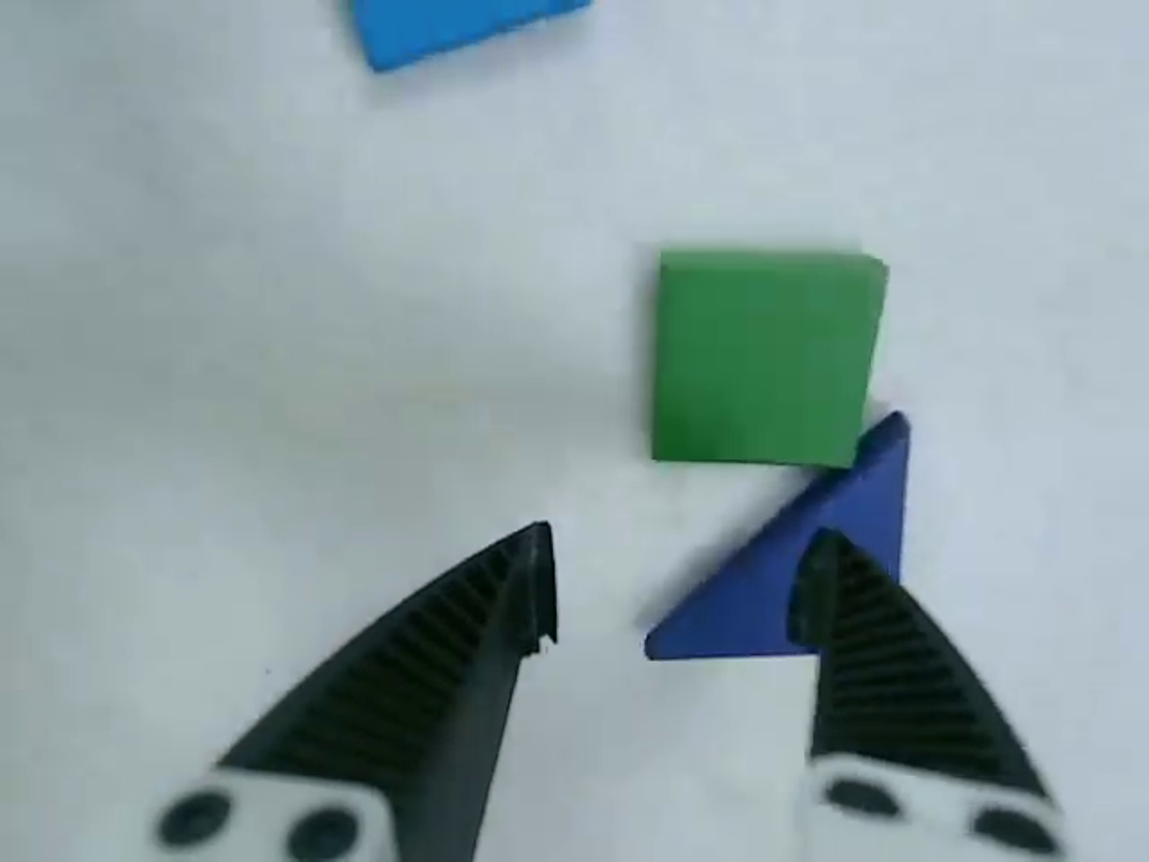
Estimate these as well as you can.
**Question:** Please check if the green square's width goes beyond 70 millimetres. Return a boolean.
**Answer:** false

**Question:** What's the depth of the blue triangle at [731, 618] in this frame in mm? Digits only.
**Answer:** 155

